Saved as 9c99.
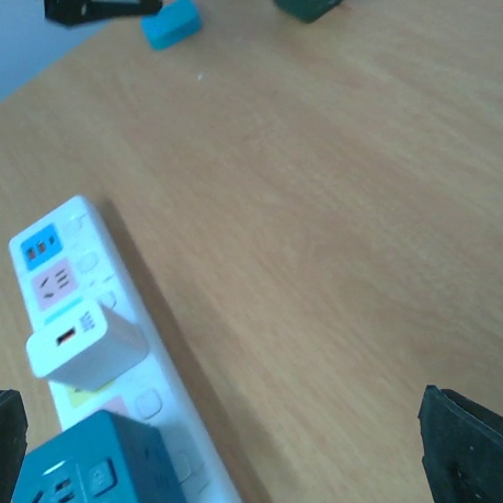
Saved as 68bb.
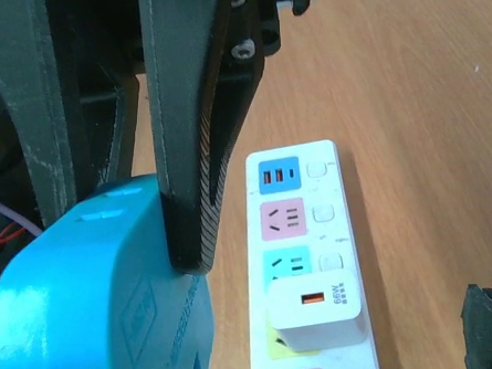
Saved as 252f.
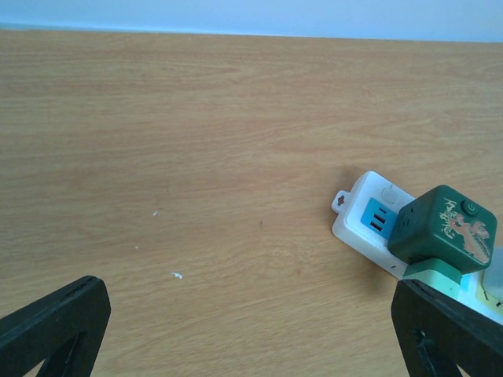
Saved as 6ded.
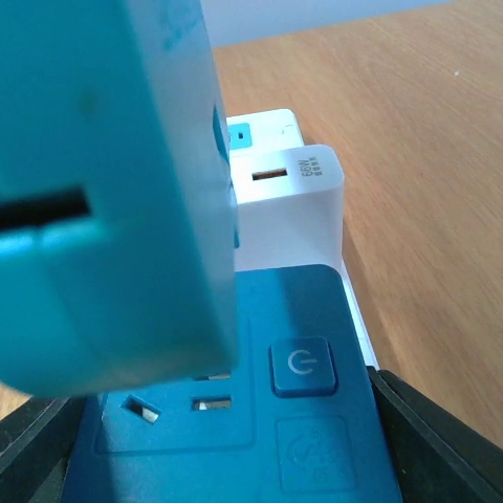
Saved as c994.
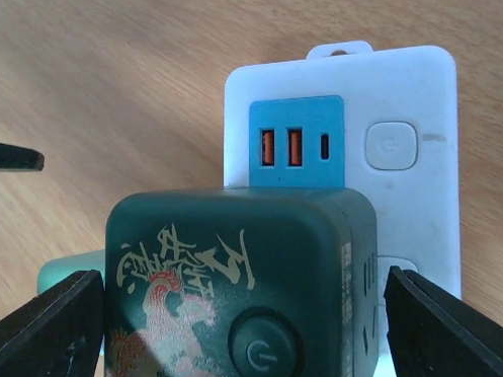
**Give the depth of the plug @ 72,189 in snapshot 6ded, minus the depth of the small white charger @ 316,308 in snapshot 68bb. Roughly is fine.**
-19 cm

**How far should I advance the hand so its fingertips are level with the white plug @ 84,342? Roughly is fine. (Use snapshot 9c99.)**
12 cm

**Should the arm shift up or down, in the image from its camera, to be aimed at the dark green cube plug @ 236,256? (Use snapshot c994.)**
up

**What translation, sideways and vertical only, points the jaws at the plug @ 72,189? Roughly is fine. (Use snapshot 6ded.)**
left: 2 cm / up: 6 cm

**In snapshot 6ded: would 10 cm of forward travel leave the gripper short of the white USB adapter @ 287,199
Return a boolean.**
false

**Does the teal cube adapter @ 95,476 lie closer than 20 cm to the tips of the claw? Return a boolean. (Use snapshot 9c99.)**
true

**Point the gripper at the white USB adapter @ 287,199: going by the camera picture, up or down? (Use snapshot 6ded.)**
up

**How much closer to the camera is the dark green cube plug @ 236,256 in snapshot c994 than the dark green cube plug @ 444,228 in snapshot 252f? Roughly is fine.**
16 cm

